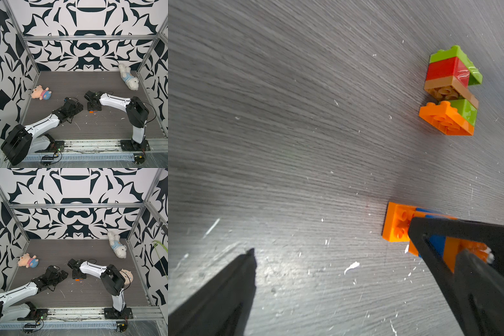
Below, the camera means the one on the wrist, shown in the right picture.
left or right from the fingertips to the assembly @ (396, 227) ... right
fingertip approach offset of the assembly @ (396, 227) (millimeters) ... 82
